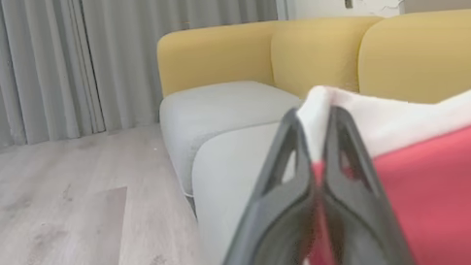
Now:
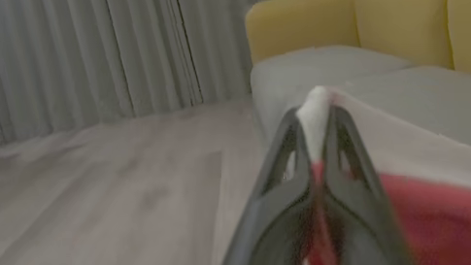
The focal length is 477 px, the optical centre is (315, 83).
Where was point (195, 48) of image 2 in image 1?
[101, 73]
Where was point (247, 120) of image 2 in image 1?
[153, 153]
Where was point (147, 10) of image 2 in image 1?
[49, 31]
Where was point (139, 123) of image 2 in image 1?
[32, 152]
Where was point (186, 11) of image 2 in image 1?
[94, 35]
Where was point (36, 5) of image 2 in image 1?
out of view
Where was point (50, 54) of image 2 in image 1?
out of view
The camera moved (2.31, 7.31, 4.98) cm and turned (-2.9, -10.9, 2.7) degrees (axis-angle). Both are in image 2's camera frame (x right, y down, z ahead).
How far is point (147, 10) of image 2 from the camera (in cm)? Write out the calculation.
In image 1: (49, 31)
Lens distortion: small
With the camera's turn undone = (49, 31) rotated by (2.9, 10.9, -2.7) degrees = (154, 21)
Disparity in y = 21 - 10 = 11 px
Pixels from centre = 21 - 83 = -62 px
Depth = (focal length × move down - pixels from centre × move ahead) / disparity = (477 × 7.31 - (-62) × 4.98) / 11 = (3486.87 - (-308.76)) / 11 = 3795.63 / 11 = 345.1 cm
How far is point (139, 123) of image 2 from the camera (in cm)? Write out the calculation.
In image 1: (32, 152)
Lens distortion: small
With the camera's turn undone = (32, 152) rotated by (2.9, 10.9, -2.7) degrees = (147, 133)
Disparity in y = 133 - 123 = 10 px
Pixels from centre = 133 - 83 = 50 px
Depth = (focal length × move down - pixels from centre × move ahead) / disparity = (477 × 7.31 - 50 × 4.98) / 10 = (3486.87 - 249) / 10 = 3237.87 / 10 = 323.8 cm
